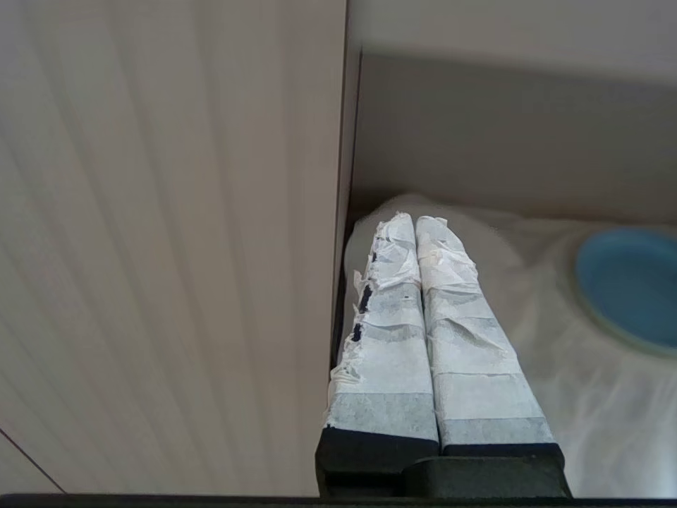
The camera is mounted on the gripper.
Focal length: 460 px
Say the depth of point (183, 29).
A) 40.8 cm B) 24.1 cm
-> B
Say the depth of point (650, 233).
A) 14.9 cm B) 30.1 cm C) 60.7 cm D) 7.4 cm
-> C
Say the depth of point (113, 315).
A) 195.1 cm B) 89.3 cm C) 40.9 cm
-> C
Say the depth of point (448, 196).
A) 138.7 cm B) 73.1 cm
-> B
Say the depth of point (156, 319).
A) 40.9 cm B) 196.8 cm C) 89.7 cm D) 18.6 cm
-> A
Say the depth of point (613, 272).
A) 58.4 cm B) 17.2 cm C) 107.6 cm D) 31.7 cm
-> A
